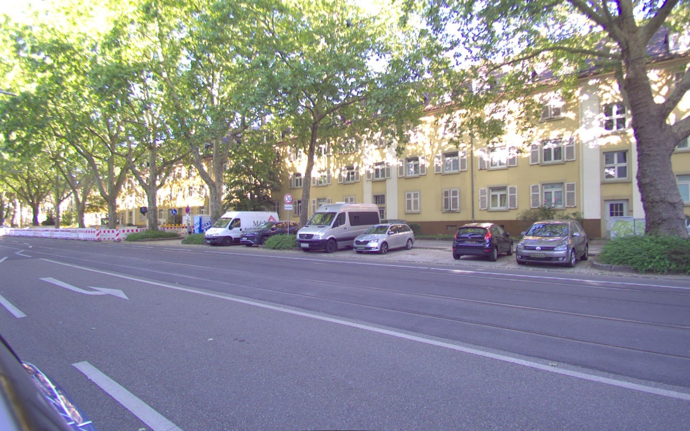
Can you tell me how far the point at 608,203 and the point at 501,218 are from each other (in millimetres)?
6273

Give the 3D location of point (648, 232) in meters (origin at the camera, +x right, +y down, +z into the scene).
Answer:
(11.80, 0.69, 13.71)

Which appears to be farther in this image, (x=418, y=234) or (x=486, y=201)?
(x=418, y=234)

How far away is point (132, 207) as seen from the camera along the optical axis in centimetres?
6378

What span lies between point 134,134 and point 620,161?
38.2 m

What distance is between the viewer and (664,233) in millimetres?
11501

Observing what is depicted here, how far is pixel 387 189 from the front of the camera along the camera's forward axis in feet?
104

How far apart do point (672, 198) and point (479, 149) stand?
16034mm

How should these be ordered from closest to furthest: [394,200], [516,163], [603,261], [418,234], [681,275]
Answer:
1. [681,275]
2. [603,261]
3. [516,163]
4. [418,234]
5. [394,200]

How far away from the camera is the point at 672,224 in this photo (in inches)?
446

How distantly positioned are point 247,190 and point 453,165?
802 inches

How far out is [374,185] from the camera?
1279 inches

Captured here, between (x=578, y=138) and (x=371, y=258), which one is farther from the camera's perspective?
(x=578, y=138)

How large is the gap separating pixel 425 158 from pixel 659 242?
19212 millimetres

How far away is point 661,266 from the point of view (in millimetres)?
10398

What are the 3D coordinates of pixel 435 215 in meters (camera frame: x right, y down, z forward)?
(7.69, 0.07, 28.94)

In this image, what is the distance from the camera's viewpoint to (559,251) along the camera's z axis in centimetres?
1178

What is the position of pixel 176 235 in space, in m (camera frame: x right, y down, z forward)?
(-19.22, 2.42, 42.34)

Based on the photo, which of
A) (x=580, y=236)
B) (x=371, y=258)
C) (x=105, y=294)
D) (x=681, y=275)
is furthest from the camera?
(x=371, y=258)

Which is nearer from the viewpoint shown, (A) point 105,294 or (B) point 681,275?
(A) point 105,294

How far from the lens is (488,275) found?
9864 mm

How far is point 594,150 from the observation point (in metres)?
22.3

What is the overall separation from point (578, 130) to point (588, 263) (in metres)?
13.6
